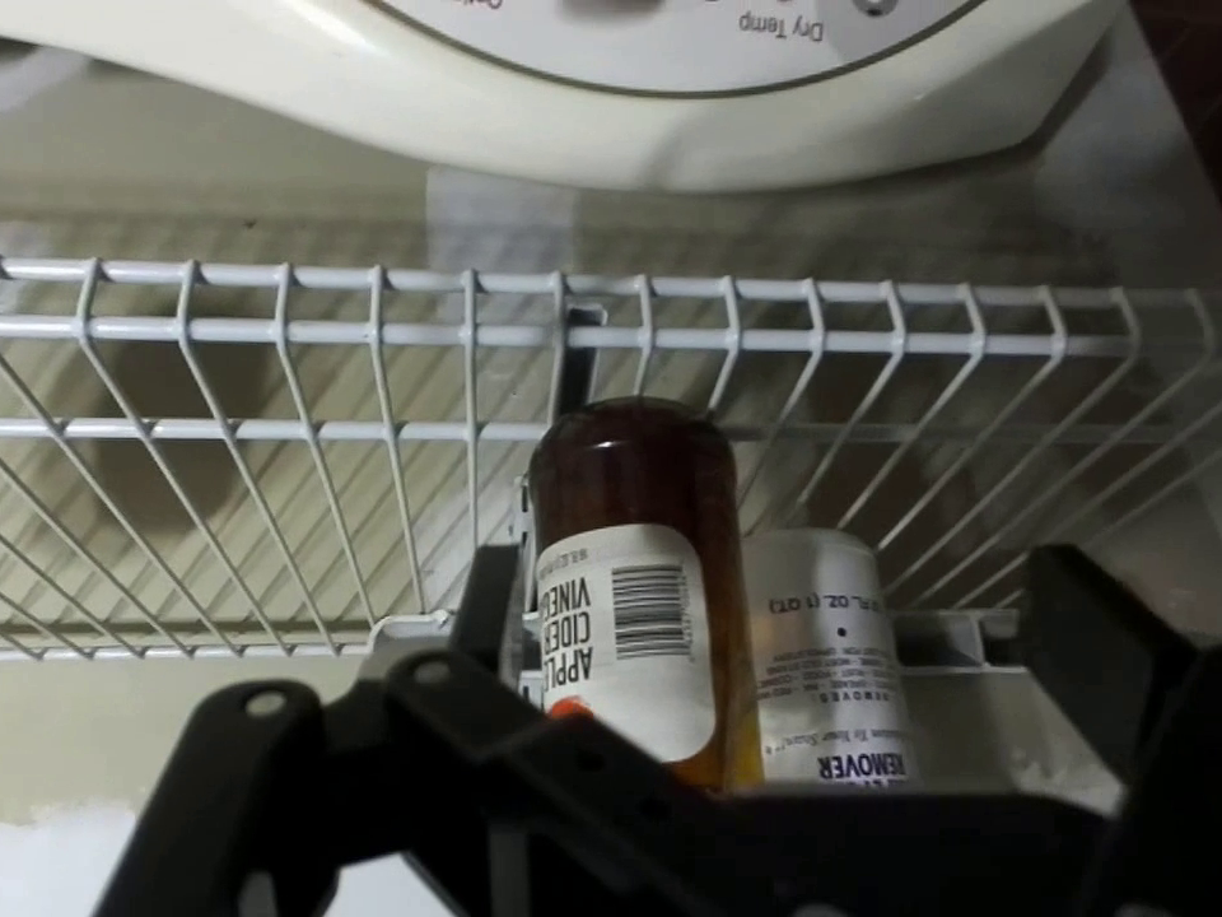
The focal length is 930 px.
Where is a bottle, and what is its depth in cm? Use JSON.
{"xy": [640, 583], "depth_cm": 25.0}
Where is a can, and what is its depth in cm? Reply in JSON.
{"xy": [833, 715], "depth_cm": 33.0}
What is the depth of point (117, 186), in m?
0.663
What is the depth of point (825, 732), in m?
0.328
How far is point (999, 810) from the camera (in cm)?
9.3
